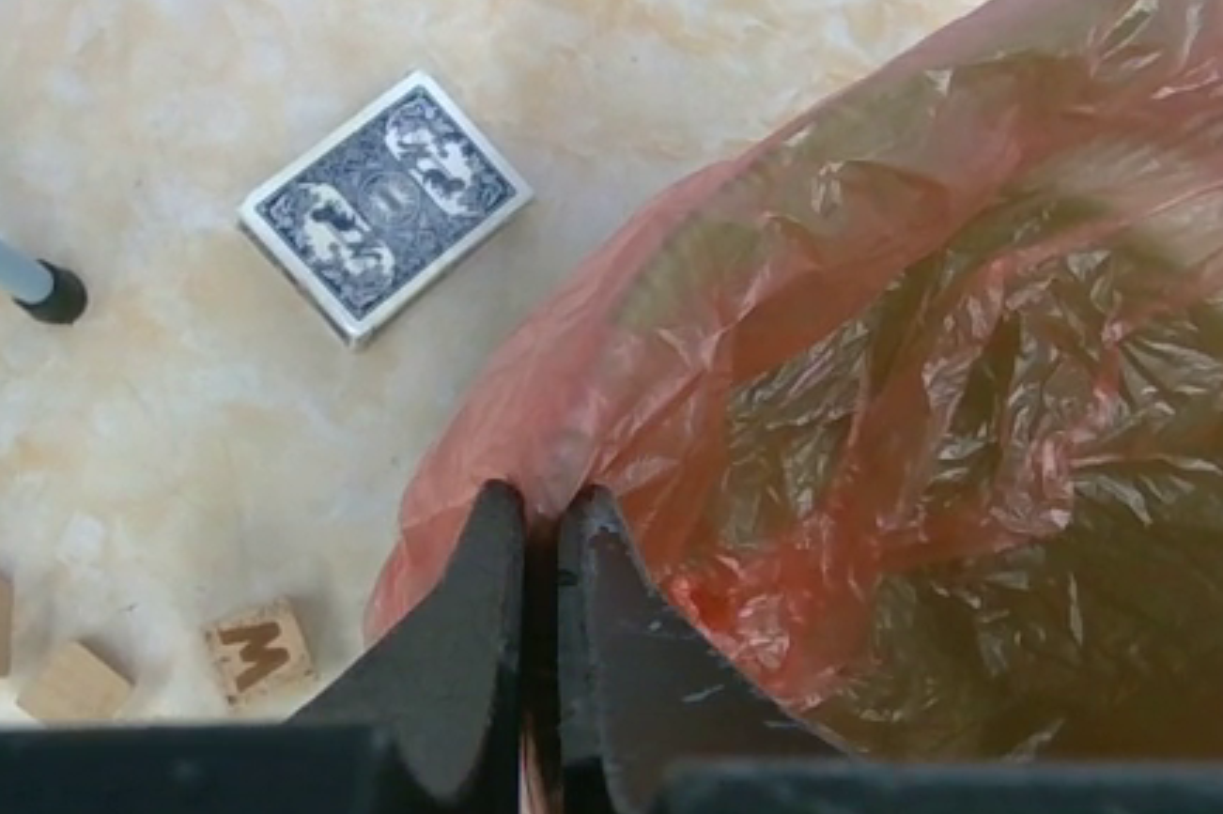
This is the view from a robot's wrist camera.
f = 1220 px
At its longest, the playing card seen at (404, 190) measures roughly 8.9 cm.
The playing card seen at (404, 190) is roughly 6.3 cm across.
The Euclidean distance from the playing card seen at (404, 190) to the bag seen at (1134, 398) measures 26.2 cm.
